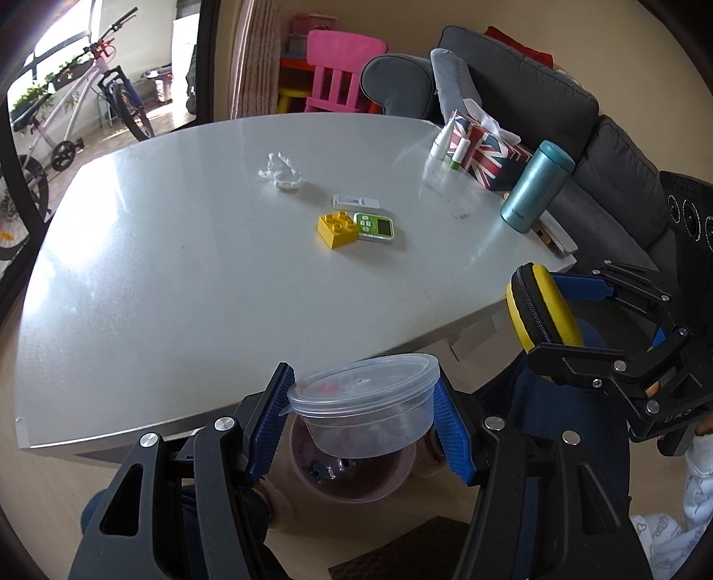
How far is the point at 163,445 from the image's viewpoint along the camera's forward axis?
0.060 meters

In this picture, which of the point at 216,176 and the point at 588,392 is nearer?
the point at 588,392

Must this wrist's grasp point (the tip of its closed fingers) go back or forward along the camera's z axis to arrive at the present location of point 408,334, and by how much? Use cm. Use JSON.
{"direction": "forward", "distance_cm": 11.0}

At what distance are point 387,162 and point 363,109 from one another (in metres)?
0.875

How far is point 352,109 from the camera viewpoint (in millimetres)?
993

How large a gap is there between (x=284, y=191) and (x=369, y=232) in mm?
124

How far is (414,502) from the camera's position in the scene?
51.5 cm

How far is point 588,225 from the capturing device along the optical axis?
619 millimetres

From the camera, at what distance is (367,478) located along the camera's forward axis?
48.4 cm

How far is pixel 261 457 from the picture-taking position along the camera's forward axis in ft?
0.232

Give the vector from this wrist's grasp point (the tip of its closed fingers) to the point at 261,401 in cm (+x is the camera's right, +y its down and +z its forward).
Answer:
(-3.4, 0.0, -4.3)

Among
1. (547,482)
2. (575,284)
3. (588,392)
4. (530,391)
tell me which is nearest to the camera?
(547,482)

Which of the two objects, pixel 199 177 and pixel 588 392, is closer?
pixel 588 392

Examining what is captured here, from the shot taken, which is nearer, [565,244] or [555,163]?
[555,163]

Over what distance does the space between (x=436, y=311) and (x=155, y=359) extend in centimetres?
25.9

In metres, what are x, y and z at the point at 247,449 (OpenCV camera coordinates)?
(-0.033, 0.043, 0.067)

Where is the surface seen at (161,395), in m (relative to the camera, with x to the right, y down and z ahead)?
(-0.152, 0.071, 0.161)

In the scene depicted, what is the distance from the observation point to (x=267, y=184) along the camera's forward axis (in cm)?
31.6

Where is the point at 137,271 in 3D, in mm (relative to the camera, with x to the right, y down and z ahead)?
(-226, -31, 208)

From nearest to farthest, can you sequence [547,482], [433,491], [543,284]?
[547,482] < [543,284] < [433,491]

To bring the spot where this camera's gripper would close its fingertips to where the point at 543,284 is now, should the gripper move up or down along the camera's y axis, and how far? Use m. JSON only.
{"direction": "up", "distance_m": 0.044}

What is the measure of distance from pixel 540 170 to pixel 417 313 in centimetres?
30.3

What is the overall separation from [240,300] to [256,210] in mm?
123

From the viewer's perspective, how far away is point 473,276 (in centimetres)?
30.3

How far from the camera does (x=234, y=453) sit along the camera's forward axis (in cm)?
6.7

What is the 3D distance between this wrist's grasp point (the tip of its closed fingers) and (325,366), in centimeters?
8.3

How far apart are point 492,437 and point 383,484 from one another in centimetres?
43.0
